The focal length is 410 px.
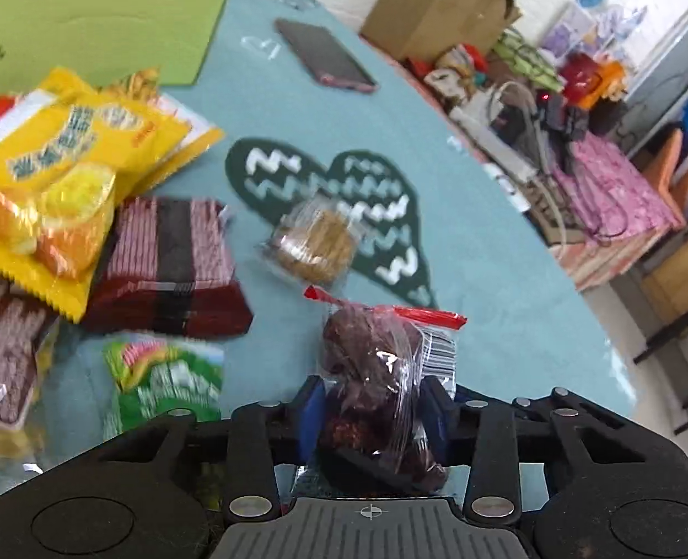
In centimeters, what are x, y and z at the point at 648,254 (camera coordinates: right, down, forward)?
(187.2, -17.1, 203.4)

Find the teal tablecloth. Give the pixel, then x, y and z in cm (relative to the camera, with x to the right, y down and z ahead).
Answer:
[506, 298], at (12.0, 1.4, 28.8)

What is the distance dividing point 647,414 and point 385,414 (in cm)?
218.8

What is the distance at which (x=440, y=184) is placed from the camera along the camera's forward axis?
344 mm

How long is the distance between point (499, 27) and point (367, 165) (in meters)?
0.750

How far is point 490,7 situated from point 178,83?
0.752 metres

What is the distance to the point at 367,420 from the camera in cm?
12.6

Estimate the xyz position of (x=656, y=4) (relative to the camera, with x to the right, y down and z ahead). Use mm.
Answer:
(1267, -1181, 1036)

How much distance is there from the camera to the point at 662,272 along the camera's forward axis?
6.436 feet

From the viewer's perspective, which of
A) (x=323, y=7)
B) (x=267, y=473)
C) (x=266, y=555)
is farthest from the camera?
(x=323, y=7)

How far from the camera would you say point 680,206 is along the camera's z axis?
228.5 cm

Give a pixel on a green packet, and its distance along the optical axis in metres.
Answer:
(170, 381), 0.129 metres

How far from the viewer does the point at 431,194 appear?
325mm

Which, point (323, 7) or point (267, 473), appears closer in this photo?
point (267, 473)

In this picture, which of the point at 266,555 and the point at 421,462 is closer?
the point at 266,555

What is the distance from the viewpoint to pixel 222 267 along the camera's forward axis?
0.534 feet

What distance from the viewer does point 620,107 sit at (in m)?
1.425

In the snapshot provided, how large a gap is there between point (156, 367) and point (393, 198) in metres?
0.216

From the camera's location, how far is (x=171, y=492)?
0.062 meters
